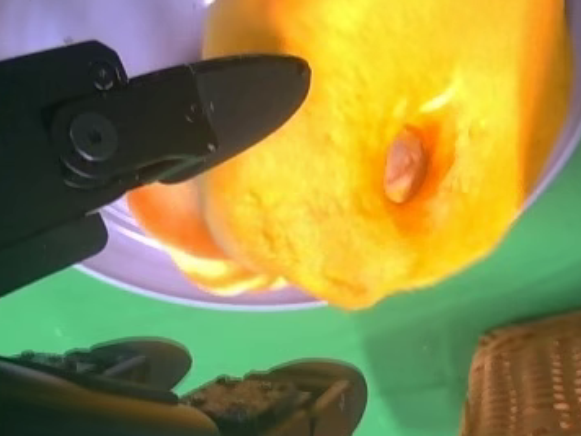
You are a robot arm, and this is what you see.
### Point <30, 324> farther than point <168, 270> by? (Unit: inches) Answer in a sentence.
It's 1.7 in farther away.

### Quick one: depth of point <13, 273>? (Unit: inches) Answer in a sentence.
It's 4.2 in away.

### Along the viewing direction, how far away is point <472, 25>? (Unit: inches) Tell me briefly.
Looks like 5.4 in.

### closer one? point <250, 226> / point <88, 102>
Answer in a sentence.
That's point <88, 102>.

